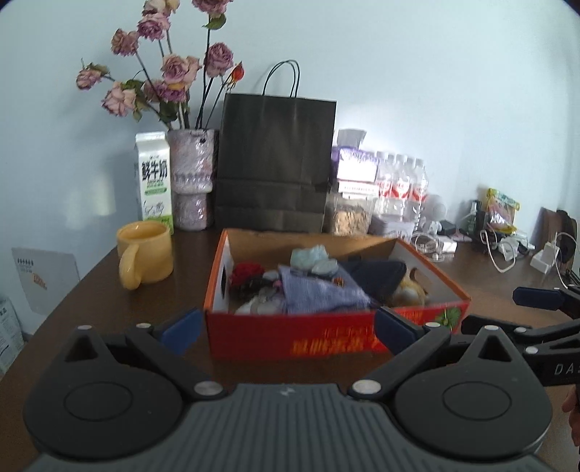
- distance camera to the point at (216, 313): 24.6 centimetres.
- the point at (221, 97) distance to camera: 59.6 centimetres.
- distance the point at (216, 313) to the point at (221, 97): 56.2 centimetres.
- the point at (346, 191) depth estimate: 58.8 centimetres.
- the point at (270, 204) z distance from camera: 62.5 centimetres.
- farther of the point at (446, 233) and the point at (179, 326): The point at (446, 233).
